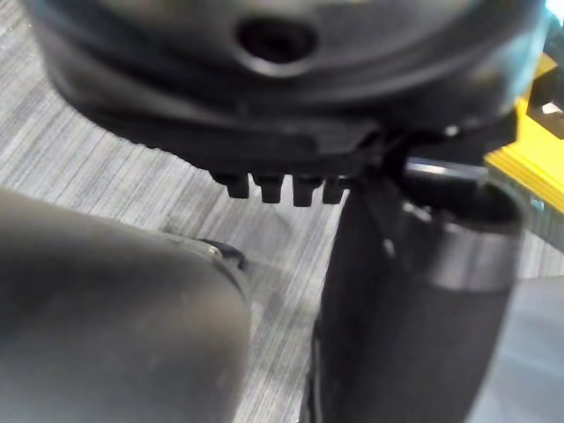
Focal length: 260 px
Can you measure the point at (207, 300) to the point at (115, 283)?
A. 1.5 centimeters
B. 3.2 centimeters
B.
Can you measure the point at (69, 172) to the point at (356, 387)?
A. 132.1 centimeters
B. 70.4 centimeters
B.
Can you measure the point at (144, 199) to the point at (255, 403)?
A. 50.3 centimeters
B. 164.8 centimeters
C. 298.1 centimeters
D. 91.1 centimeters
A.
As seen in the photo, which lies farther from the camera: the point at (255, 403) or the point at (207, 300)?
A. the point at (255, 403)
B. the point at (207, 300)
A.
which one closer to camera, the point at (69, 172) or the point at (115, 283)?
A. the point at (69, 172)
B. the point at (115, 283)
B.
